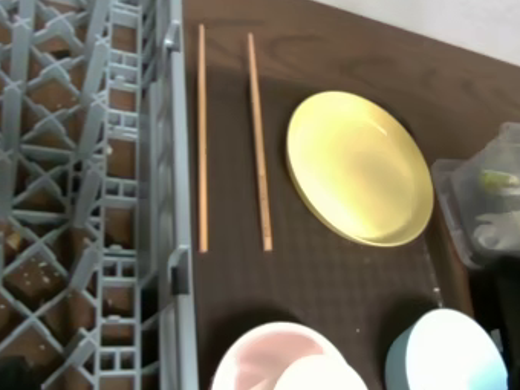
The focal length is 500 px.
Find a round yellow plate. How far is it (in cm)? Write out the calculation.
Location: (358, 167)
Edges: (297, 109), (419, 231)
Size in pixels = √((419 - 297)² + (231 - 109)²) = 173 px
Real size ≈ 18.4 cm
Distance from the camera = focal length · real size / size in pixels = 500 · 18.4 / 173 = 53.2 cm
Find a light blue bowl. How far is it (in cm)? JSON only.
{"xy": [445, 334], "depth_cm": 46.9}
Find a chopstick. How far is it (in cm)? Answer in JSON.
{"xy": [253, 61], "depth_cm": 54.2}
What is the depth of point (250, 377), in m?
0.379
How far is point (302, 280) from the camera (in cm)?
45.5
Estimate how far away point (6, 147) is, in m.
0.370
